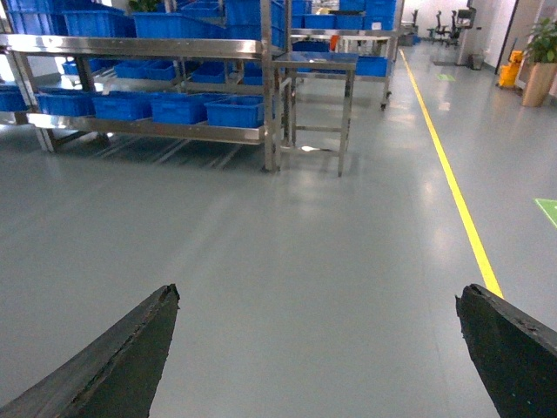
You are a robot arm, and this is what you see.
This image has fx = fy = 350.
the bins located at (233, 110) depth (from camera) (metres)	2.36
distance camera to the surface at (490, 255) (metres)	1.76
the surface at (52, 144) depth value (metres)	2.95
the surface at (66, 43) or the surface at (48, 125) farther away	surface at (48, 125)
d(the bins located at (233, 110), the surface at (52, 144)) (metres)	1.73
